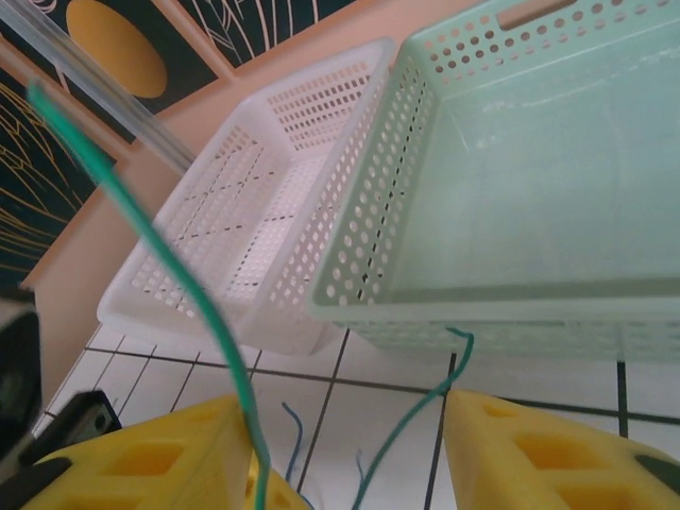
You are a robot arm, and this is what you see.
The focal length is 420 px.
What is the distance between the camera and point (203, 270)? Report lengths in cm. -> About 50.8 centimeters
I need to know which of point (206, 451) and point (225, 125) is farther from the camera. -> Point (225, 125)
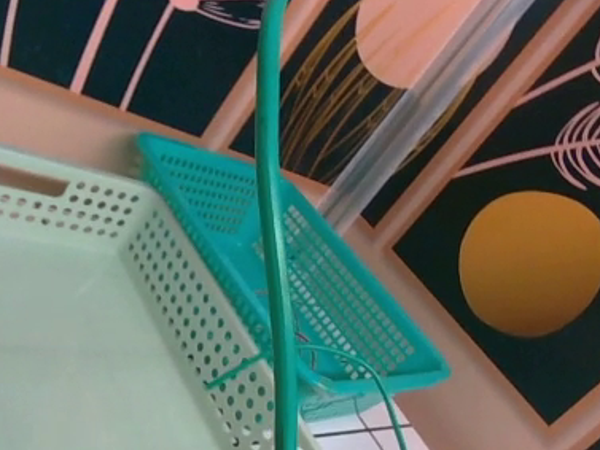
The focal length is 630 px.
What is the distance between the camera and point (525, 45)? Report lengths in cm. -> About 81.8 centimeters
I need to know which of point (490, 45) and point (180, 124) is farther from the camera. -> Point (490, 45)
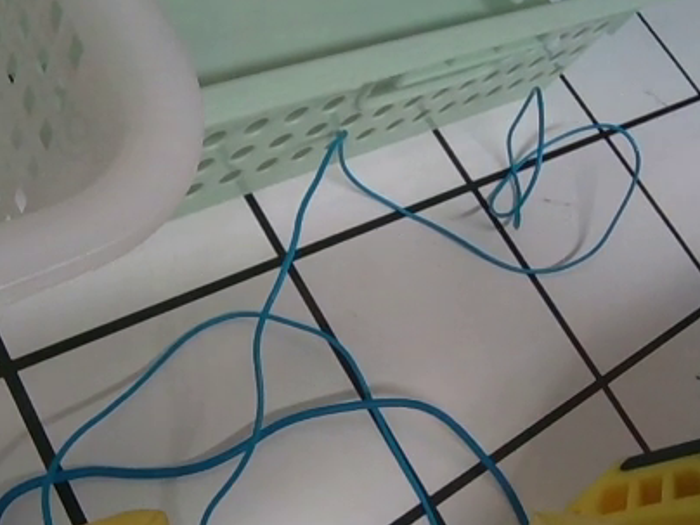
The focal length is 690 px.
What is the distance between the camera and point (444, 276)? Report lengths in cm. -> About 27.6 centimeters
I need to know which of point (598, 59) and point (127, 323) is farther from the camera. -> Point (598, 59)
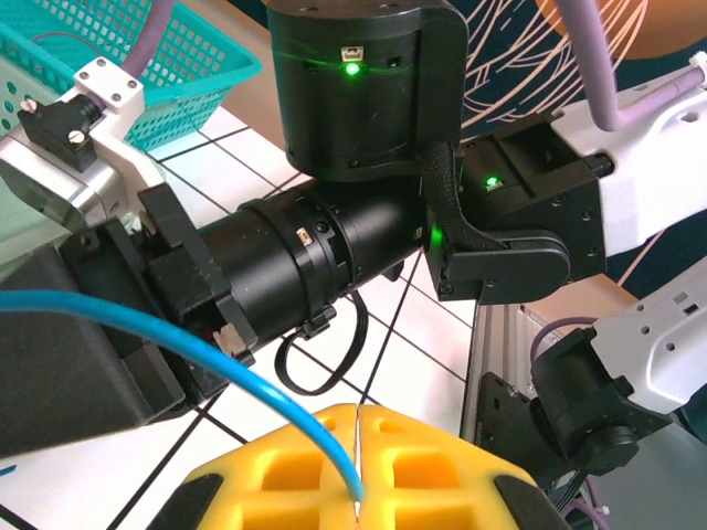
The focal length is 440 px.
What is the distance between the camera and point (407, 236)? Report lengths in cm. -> About 18.7 centimeters
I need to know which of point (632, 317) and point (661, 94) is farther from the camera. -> Point (632, 317)
